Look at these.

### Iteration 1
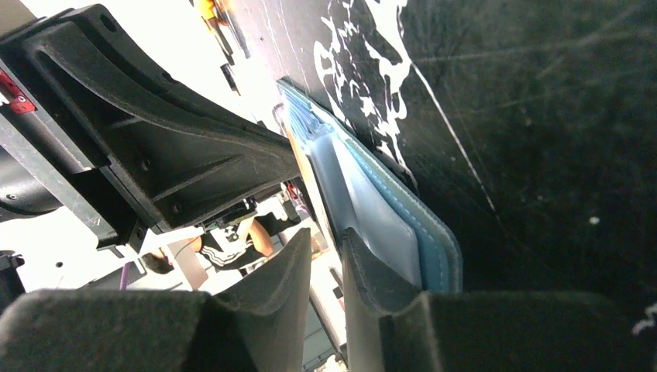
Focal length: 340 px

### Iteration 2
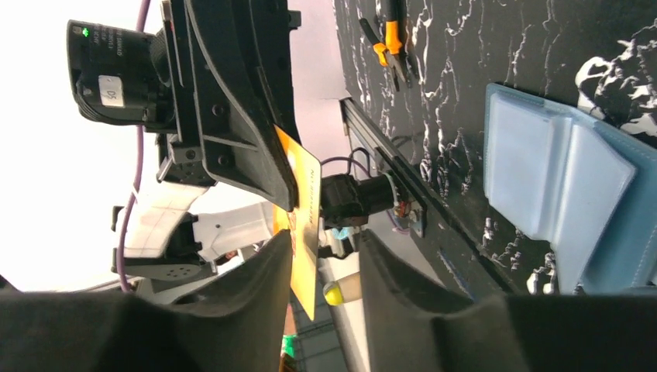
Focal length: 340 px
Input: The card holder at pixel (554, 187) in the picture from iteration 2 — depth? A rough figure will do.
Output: Maybe 21 cm.
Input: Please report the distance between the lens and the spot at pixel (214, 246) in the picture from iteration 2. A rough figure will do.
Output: Looks like 49 cm.
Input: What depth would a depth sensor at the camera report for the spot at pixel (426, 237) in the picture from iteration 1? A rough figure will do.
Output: Looks like 8 cm.
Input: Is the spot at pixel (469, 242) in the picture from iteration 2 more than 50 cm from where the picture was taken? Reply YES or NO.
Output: NO
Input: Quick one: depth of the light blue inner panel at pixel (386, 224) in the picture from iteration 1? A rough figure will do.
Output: Around 10 cm.
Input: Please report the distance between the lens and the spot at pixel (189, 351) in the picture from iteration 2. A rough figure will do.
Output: Approximately 5 cm.
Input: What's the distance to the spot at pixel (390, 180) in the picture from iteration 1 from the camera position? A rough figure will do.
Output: Around 9 cm.
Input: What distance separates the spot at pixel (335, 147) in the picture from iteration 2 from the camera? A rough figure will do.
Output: It's about 88 cm away.
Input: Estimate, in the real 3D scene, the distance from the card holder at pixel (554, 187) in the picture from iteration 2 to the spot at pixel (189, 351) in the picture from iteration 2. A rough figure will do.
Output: Roughly 24 cm in a straight line.
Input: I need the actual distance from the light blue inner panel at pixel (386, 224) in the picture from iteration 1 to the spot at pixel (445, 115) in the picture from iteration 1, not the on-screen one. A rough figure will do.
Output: I'd say 5 cm.
